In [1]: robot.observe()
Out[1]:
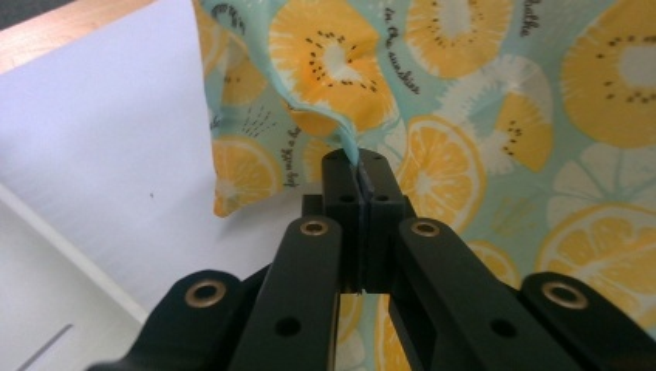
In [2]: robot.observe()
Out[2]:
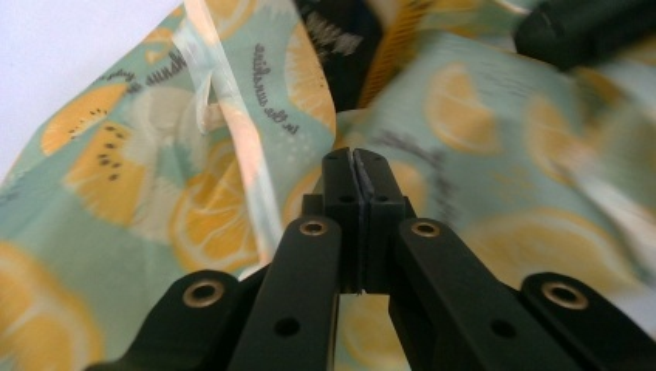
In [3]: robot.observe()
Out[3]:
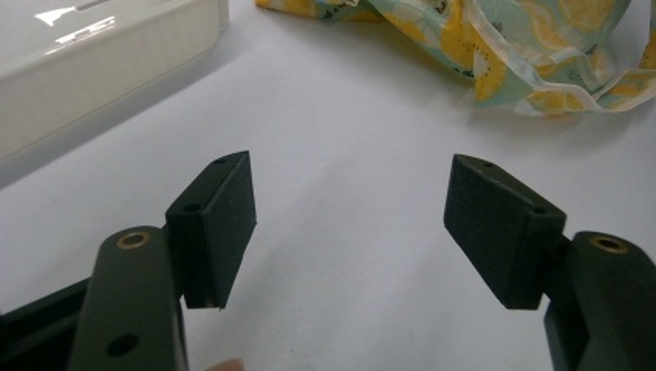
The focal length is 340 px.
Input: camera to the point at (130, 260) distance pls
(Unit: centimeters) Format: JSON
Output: {"answer_cm": 6.5}
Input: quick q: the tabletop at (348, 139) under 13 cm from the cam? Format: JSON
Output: {"answer": false}
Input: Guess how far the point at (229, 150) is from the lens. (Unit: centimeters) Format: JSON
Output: {"answer_cm": 16.9}
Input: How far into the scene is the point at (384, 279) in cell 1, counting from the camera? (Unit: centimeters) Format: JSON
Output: {"answer_cm": 9.3}
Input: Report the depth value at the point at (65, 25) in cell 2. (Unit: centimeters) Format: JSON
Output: {"answer_cm": 19.5}
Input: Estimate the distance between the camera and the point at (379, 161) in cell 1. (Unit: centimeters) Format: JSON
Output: {"answer_cm": 11.5}
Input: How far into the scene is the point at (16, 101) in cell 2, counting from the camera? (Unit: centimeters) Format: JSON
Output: {"answer_cm": 16.9}
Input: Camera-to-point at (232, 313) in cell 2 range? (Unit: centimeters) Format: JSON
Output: {"answer_cm": 5.8}
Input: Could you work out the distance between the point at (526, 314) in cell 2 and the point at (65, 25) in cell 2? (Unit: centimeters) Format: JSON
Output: {"answer_cm": 26.0}
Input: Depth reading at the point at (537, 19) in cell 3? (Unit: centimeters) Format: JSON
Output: {"answer_cm": 20.4}
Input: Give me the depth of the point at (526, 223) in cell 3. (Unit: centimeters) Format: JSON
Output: {"answer_cm": 7.6}
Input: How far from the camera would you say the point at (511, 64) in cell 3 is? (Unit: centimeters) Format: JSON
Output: {"answer_cm": 17.1}
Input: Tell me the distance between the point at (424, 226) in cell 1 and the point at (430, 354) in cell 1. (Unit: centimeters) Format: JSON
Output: {"answer_cm": 2.8}
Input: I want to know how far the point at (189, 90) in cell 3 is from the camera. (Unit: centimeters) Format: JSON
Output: {"answer_cm": 18.3}
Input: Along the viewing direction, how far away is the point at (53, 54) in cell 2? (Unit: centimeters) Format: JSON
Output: {"answer_cm": 18.5}
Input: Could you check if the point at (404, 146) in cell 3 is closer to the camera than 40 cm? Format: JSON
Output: {"answer": true}
